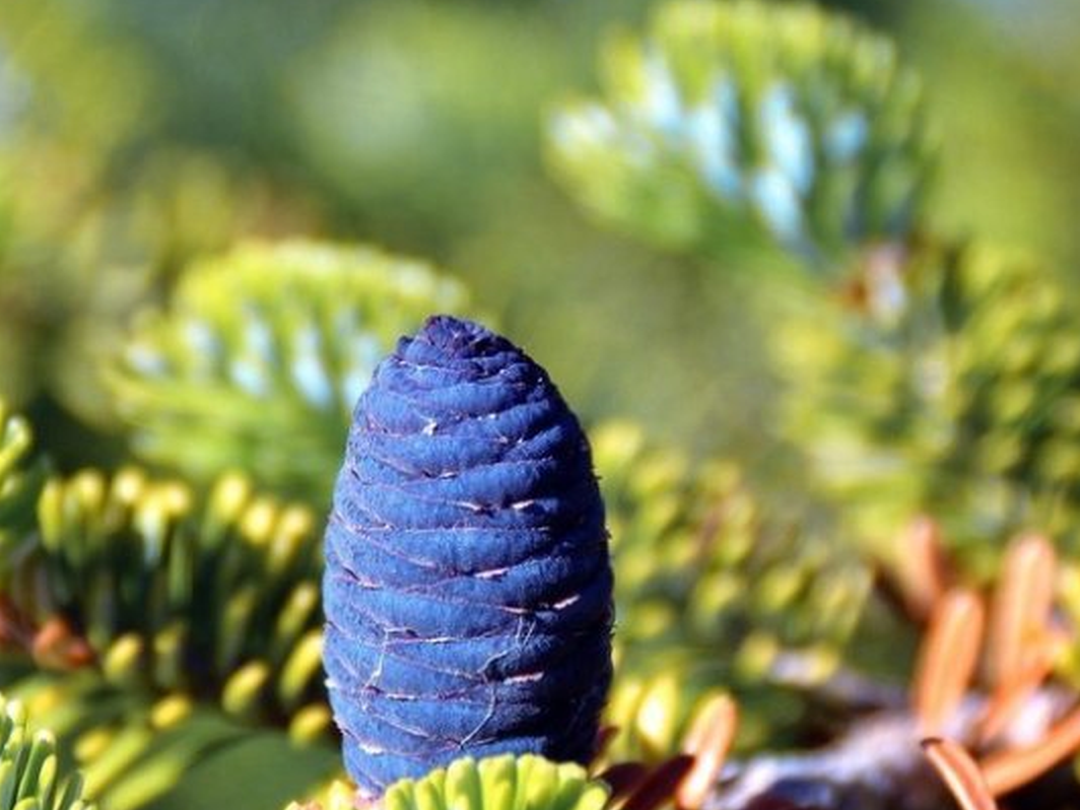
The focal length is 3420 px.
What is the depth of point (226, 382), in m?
0.509
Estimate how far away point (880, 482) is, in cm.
53.6
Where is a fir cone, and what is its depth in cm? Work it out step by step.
Pixel: (463, 565)
Edges: (457, 758), (467, 321)
Apparent size = √((467 - 457)² + (758 - 321)²) = 437 px
Physical size ≈ 5.2 cm
Distance from the camera = focal length × physical size / apparent size = 3420 × 5.2 / 437 = 40.7 cm
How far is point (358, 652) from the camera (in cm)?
41.0
